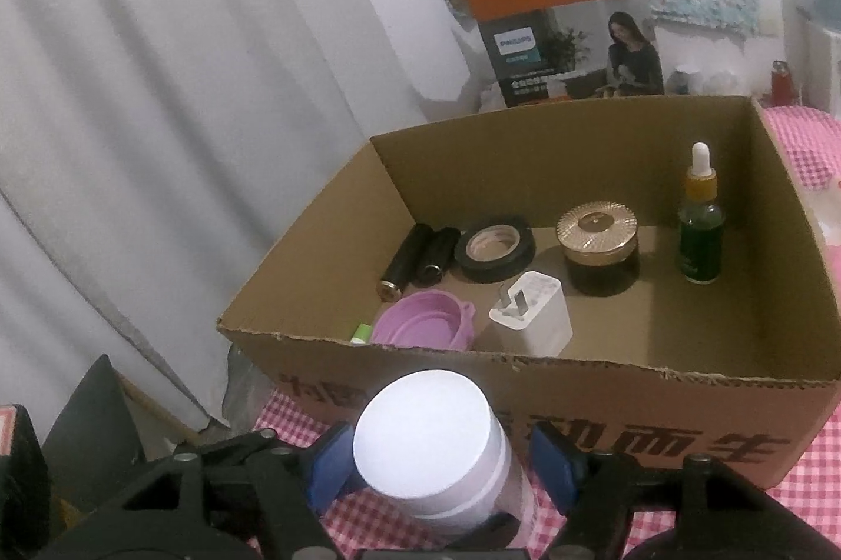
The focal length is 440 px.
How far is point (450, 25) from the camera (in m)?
1.37
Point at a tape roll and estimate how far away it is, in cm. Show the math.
Pixel: (497, 247)
Edge pixels: (459, 266), (532, 233)
Apparent span = √((532 − 459)² + (266 − 233)²) = 80 px
Real span ≈ 6.1 cm
Distance = focal length × real span / apparent span = 440 × 6.1 / 80 = 33.5 cm
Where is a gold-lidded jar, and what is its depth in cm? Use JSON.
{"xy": [599, 244], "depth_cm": 25.6}
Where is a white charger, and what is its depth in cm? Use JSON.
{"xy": [530, 316], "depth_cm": 23.2}
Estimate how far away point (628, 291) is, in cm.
27.4
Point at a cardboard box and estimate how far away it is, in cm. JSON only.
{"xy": [782, 364], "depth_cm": 16.2}
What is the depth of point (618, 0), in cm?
72.8
